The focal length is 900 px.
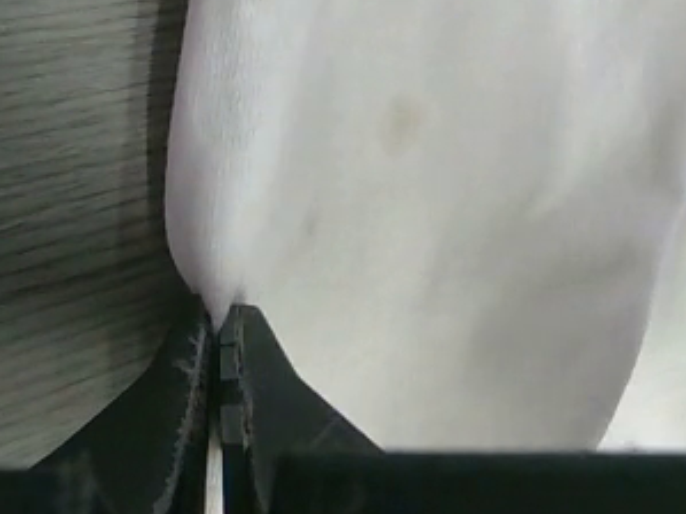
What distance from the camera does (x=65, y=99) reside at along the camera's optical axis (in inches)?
4.63

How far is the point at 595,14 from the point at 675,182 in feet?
0.194

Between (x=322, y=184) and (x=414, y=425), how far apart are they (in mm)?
71

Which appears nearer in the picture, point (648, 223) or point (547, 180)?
point (547, 180)

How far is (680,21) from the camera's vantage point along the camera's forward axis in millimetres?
201

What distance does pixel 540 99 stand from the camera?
181 mm

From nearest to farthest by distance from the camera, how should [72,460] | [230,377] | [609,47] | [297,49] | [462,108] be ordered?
[72,460]
[230,377]
[297,49]
[462,108]
[609,47]

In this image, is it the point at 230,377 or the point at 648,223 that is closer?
the point at 230,377

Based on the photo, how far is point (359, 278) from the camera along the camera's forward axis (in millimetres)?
171

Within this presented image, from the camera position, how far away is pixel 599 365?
0.236 meters

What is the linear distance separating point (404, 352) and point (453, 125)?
4.9 centimetres

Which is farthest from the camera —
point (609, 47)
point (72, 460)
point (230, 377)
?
point (609, 47)

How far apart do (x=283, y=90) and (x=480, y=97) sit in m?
0.048

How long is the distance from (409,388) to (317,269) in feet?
0.149

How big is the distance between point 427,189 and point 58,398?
77 mm

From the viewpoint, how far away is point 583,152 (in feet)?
0.649

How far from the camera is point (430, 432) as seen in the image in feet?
0.680

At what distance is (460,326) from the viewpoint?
0.647ft

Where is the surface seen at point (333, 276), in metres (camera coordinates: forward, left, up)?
(0.166, 0.002, -0.003)

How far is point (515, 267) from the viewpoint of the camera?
200 mm

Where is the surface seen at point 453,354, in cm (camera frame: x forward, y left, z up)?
(19.9, -2.3, -2.1)

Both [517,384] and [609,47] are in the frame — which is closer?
[609,47]

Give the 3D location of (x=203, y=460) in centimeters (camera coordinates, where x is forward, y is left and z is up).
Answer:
(8.2, 1.3, -1.8)
